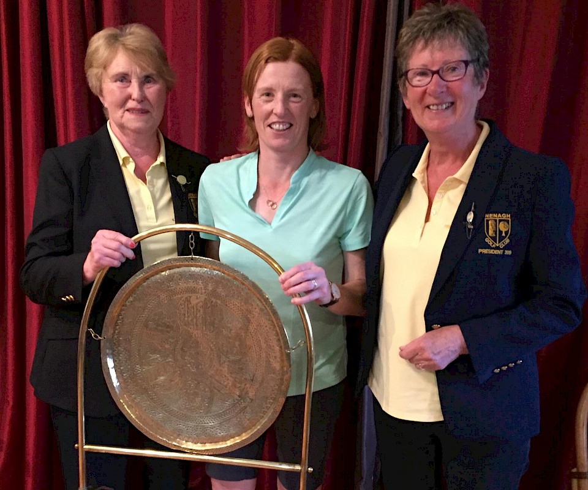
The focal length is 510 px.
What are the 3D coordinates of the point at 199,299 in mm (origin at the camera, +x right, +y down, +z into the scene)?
(-210, 122, 1147)

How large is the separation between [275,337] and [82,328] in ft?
1.49

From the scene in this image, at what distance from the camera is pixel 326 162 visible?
1.33 meters

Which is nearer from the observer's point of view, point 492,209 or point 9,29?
point 492,209

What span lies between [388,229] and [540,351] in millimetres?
799

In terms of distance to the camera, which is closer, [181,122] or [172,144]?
[172,144]

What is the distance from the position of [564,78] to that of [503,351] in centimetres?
95

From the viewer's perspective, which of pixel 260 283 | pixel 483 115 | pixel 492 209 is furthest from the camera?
pixel 483 115

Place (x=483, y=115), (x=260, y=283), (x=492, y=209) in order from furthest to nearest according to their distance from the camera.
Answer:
(x=483, y=115)
(x=260, y=283)
(x=492, y=209)

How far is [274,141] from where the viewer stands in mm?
1240

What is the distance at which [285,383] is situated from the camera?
1.12 metres

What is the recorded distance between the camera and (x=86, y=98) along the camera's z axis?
173cm

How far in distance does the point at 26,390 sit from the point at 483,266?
1.70 m

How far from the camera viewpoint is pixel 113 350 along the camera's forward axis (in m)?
1.20

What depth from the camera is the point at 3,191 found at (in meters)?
1.85

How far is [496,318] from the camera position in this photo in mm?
1073

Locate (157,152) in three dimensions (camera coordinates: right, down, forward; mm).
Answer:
(-373, -254, 1405)

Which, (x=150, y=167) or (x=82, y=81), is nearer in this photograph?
(x=150, y=167)

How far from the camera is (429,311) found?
3.68ft

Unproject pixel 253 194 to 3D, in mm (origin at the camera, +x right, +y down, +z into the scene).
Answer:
(-102, -128, 1301)

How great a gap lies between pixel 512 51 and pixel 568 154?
358mm

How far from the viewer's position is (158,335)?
119cm

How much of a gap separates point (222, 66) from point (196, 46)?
11cm
